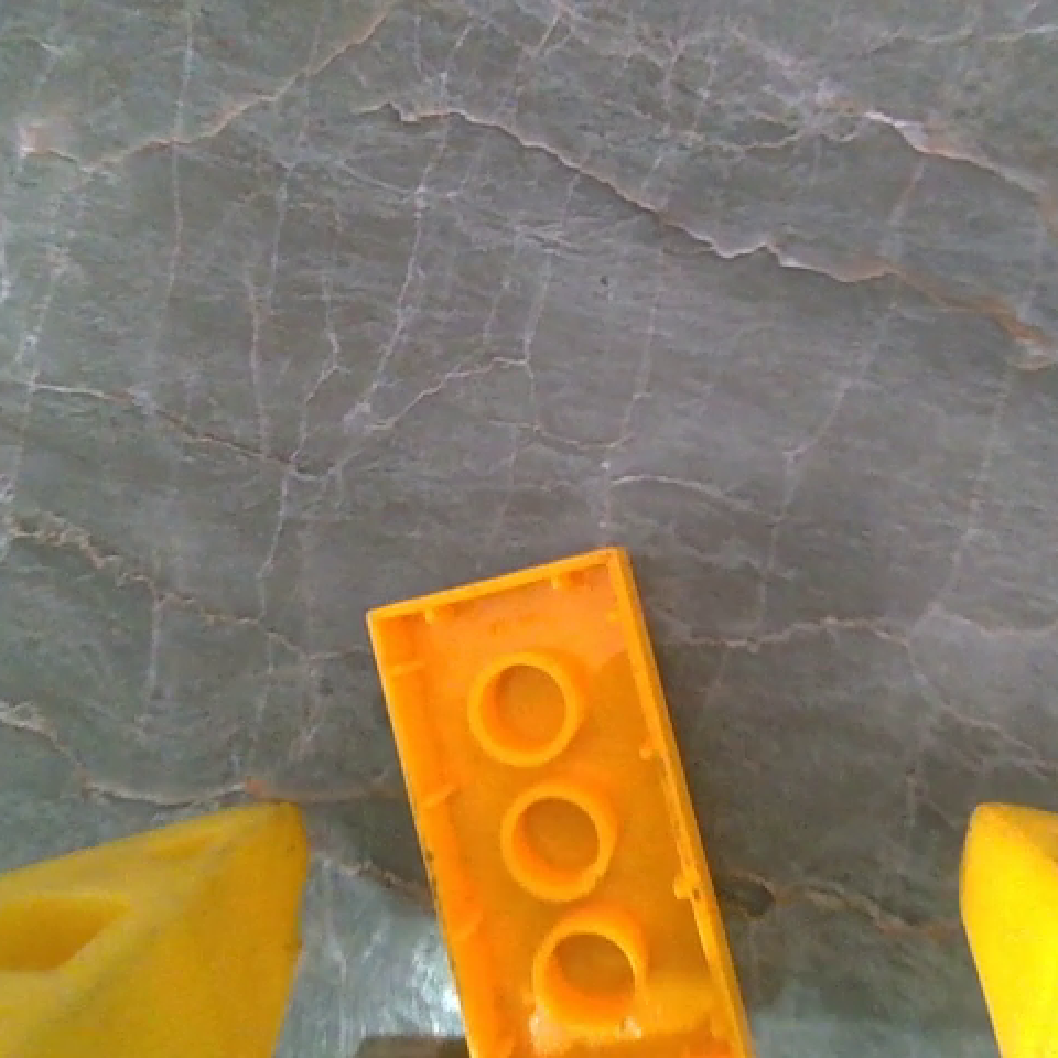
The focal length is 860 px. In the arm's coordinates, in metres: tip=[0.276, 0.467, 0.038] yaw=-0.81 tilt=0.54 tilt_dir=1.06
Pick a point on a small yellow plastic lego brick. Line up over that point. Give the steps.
Small yellow plastic lego brick: at (552, 810)
Where the gripper would land: (647, 825)
Error right in the image ≈ -0.012 m
Error up in the image ≈ 0.002 m
Image right, in the arm's axes = (cos(yaw), sin(yaw)) = (cos(-0.81), sin(-0.81)) = (0.689, -0.724)
Image up, in the arm's axes = (-sin(yaw), cos(yaw)) = (0.724, 0.689)
Move = error right · image right + error up · image up = -0.012 · (0.689, -0.724) + 0.002 · (0.724, 0.689) = (-0.007, 0.010) m
New position = tip + move = (0.276, 0.467) + (-0.007, 0.010) = (0.269, 0.477) m
Distance to move = √((-0.007)² + 0.010²) = 0.012 m
Lined up to begin with (within 0.02 m)? 0.012 < 0.02, so yes
